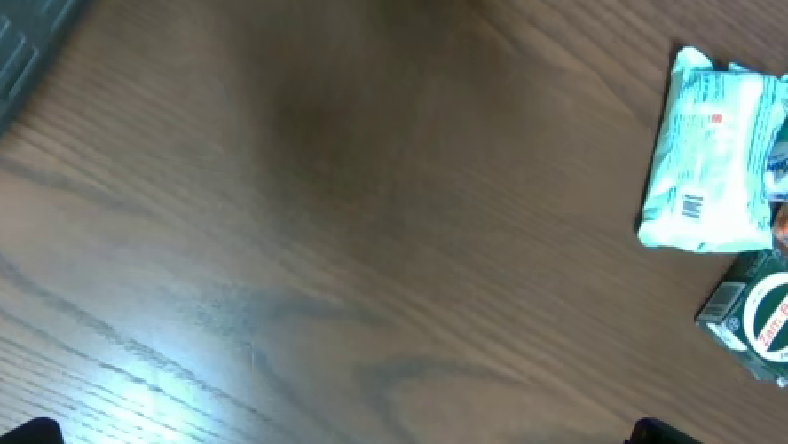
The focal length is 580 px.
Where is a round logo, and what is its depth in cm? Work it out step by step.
Position in the image: (783, 304)
Edges: (782, 272), (782, 361)
Apparent size = 361 - 272 = 89 px
Actual size ≈ 5.6 cm
Distance from the camera = focal length * actual size / apparent size = 580 * 5.6 / 89 = 36.5 cm
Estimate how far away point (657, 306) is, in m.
0.370
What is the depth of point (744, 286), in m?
0.356
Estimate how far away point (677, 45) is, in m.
0.369
